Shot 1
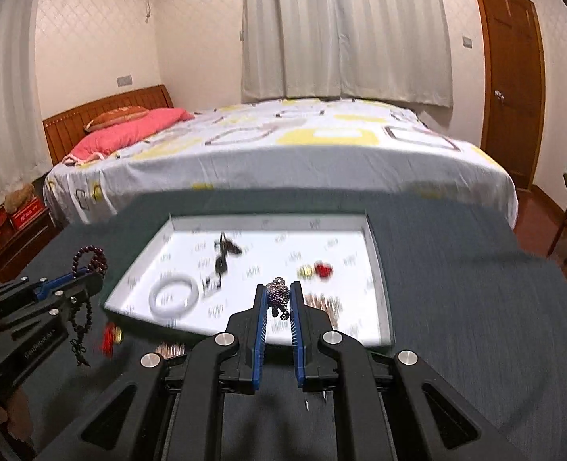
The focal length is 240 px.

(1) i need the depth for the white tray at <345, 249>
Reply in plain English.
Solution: Looks like 32.4 centimetres.
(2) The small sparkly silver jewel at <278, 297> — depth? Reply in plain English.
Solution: It's 12.6 centimetres away.
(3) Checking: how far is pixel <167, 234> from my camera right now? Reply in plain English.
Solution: Maybe 38.1 centimetres.
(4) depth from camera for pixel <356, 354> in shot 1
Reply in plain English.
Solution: Looks like 6.9 centimetres.
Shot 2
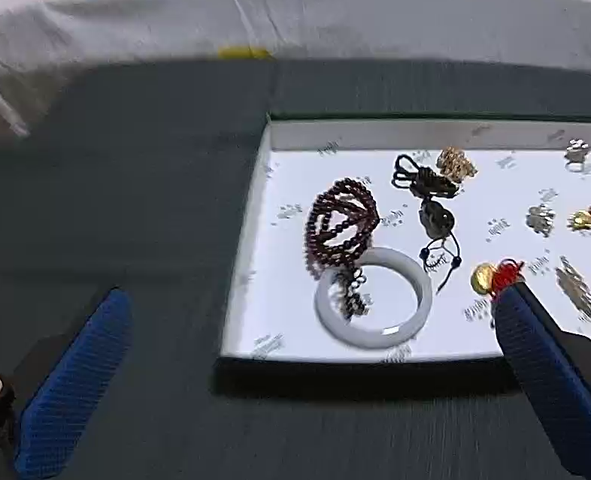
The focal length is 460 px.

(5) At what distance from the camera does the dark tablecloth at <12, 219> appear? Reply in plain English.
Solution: It's about 34.3 centimetres away.
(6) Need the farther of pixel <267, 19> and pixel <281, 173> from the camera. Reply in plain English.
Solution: Pixel <267, 19> is the farther one.
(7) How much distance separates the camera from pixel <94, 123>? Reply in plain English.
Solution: 44.1 centimetres, roughly.
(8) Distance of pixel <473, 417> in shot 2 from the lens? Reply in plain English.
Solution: 22.3 centimetres.
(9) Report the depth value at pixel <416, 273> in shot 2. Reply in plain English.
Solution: Maybe 27.9 centimetres.
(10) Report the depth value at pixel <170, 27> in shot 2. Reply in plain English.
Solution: Its depth is about 55.7 centimetres.
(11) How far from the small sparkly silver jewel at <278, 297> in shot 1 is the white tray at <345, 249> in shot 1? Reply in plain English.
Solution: 21.5 centimetres or so.
